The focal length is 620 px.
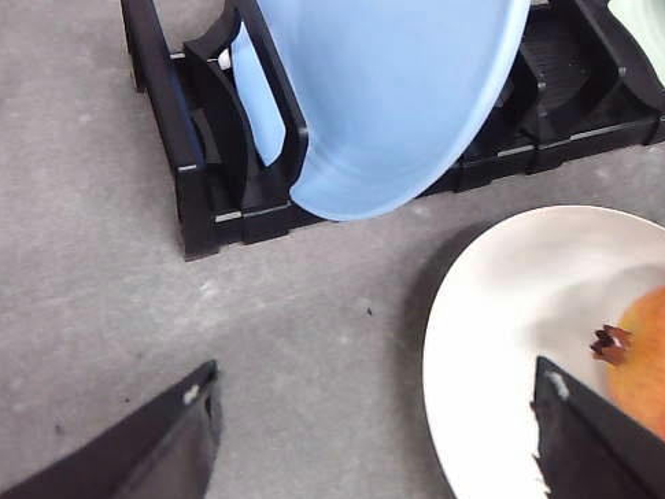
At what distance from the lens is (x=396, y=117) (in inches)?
10.90

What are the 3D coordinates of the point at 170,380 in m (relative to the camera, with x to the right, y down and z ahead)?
(-0.073, 0.059, 0.292)

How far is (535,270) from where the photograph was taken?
33.8cm

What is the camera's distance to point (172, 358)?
0.296m

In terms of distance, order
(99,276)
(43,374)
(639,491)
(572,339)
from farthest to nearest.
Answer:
(572,339)
(99,276)
(43,374)
(639,491)

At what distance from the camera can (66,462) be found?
0.091m

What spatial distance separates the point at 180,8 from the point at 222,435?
10.16 inches

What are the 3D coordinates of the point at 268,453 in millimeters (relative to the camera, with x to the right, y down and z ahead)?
(-28, 91, 284)

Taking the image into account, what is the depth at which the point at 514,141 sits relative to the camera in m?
0.355

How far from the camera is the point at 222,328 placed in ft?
1.004

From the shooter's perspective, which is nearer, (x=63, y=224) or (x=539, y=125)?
(x=63, y=224)

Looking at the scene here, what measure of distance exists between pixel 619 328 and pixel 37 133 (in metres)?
0.307

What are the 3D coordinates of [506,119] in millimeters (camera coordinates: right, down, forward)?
(95, -71, 332)

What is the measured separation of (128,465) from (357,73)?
9.76 inches

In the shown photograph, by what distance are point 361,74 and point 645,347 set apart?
0.180 metres

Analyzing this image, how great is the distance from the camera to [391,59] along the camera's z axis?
0.913ft

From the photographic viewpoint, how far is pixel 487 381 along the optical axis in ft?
1.011

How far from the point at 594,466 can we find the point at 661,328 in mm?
194

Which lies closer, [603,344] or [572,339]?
[603,344]

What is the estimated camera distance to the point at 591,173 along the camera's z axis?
386 millimetres

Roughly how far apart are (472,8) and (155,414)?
7.34 inches

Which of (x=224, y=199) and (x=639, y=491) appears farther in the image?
(x=224, y=199)

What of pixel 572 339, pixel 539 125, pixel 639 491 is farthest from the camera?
pixel 539 125
